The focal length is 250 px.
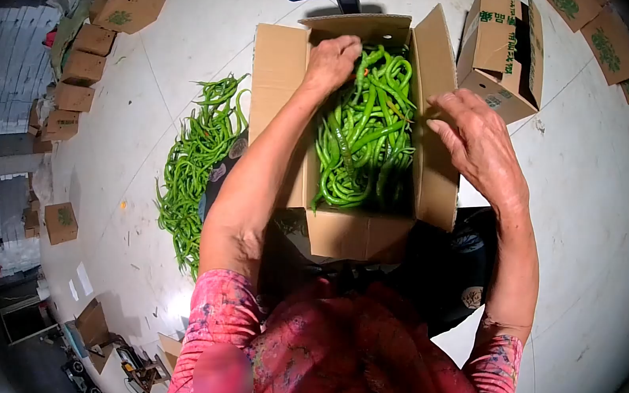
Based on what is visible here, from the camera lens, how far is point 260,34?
372 mm

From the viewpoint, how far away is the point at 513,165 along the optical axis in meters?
0.17

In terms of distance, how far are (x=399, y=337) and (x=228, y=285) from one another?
9.19 inches

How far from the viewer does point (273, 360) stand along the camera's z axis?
0.22 meters

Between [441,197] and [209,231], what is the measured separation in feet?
1.01

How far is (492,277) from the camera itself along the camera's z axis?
23.7 cm

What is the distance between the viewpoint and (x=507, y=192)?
177mm

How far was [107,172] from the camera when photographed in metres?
1.10

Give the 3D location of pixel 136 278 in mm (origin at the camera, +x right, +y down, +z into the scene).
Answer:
(-1036, 469, 1083)

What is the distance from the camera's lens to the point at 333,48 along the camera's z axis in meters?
0.30

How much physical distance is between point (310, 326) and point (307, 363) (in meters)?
0.07

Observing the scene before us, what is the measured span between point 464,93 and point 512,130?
602 millimetres

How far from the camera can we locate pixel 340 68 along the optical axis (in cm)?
30.4

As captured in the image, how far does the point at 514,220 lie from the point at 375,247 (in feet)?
0.87

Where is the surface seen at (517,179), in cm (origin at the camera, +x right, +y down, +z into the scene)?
(19.7, -1.9, 17.5)

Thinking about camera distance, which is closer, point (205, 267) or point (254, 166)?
point (205, 267)

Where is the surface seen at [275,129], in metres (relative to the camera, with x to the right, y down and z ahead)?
(-0.048, -0.085, 0.297)

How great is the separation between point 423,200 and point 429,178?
37 millimetres

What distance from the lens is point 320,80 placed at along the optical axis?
29.9cm
